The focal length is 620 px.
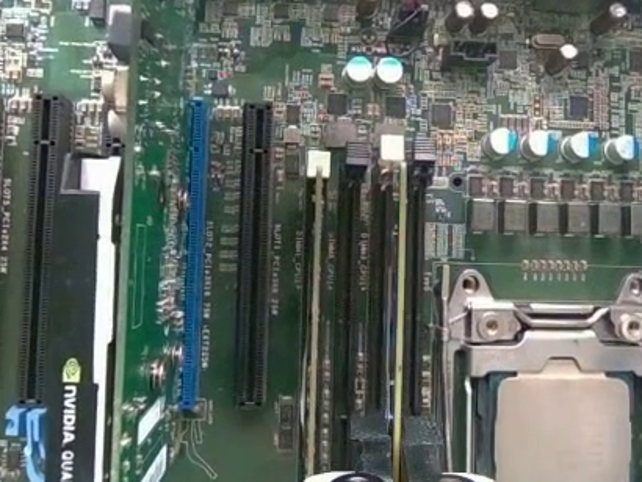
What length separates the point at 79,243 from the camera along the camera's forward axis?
12.2 centimetres

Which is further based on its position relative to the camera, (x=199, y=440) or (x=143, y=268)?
(x=199, y=440)

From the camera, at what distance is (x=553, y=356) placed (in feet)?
0.625

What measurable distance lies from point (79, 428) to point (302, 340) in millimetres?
81

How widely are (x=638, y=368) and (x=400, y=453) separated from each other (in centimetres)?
9.5

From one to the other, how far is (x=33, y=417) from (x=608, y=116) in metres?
0.196

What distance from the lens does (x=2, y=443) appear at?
19.0 cm

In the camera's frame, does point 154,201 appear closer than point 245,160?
Yes

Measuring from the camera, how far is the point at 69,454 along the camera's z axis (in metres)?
0.122

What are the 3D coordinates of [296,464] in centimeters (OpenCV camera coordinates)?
(-0.7, 6.8, 19.3)

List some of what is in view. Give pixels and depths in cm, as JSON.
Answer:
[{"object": "CPU socket", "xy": [562, 402], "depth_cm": 19.0}]

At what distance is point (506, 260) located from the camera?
0.196 m

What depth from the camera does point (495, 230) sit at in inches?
7.68

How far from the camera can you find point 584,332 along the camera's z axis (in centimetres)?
19.2

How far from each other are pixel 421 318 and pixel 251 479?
2.81 inches

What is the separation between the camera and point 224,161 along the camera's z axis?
0.631 feet

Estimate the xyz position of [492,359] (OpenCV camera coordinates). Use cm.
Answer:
(5.3, 3.6, 19.0)

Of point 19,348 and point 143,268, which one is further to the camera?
point 19,348
